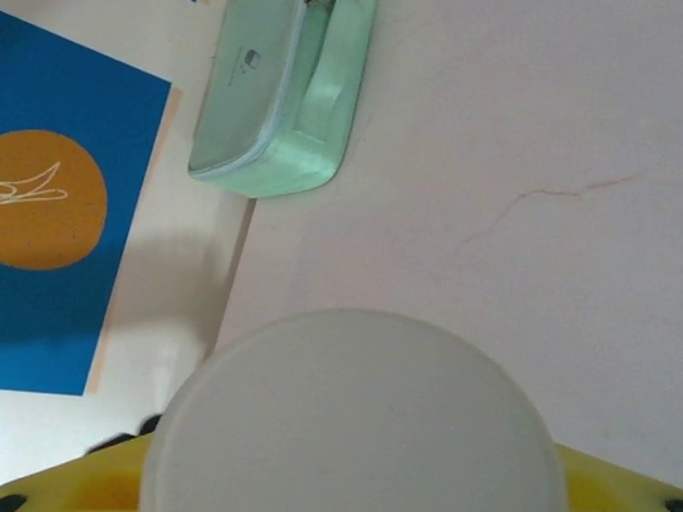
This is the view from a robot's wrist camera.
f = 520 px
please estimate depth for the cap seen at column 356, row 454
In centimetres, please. 6.1 cm
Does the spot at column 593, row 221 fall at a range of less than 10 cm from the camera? No
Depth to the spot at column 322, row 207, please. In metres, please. 0.533 m
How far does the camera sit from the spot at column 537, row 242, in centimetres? 32.0 cm
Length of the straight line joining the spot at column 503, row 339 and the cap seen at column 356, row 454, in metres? 0.281 m
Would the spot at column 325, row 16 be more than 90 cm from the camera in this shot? No
